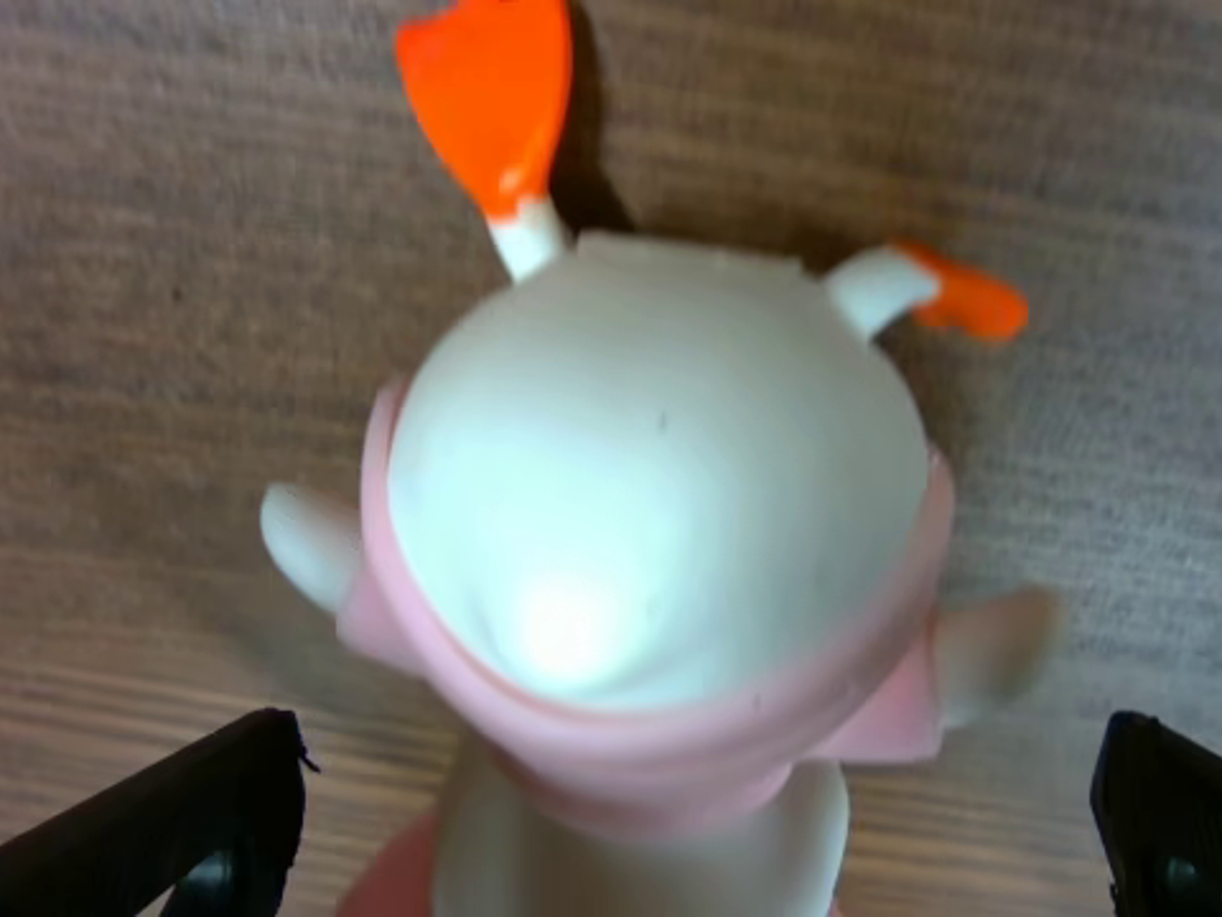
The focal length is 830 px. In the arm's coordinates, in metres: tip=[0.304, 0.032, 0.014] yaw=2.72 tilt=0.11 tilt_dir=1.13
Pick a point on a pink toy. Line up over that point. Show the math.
Pink toy: at (637, 556)
Spot straight below the gripper: (698, 752)
Error right in the picture ≈ -0.004 m
Error up in the picture ≈ 0.044 m
Picture right, in the arm's axes = (cos(yaw), sin(yaw)) = (cos(2.72), sin(2.72)) = (-0.912, 0.409)
Picture up, in the arm's axes = (-sin(yaw), cos(yaw)) = (-0.409, -0.912)
Move = error right × picture right + error up × picture up = -0.004 × (-0.912, 0.409) + 0.044 × (-0.409, -0.912) = (-0.014, -0.042) m
Goal = tip + move = (0.304, 0.032) + (-0.014, -0.042) = (0.290, -0.010) m
Distance to move = √((-0.014)² + (-0.042)²) = 0.044 m
Already lined up (within 0.02 m)? 0.044 ≥ 0.02, so no
